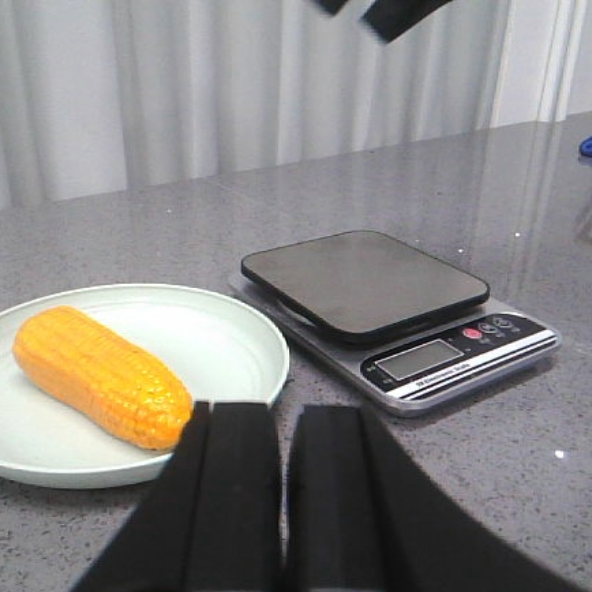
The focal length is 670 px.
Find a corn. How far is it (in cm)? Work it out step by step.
Pixel: (82, 362)
Edge pixels: (81, 411), (126, 341)
Apparent span = sqrt((126 - 81)^2 + (411 - 341)^2) = 83 px
True span: about 4.3 cm
Depth = focal length * true span / apparent span = 670 * 4.3 / 83 = 34.7 cm
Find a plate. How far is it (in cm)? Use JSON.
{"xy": [221, 347], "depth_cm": 42.6}
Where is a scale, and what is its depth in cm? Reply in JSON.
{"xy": [418, 334], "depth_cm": 42.2}
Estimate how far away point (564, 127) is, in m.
1.107
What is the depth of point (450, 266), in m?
0.485
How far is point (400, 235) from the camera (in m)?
0.645
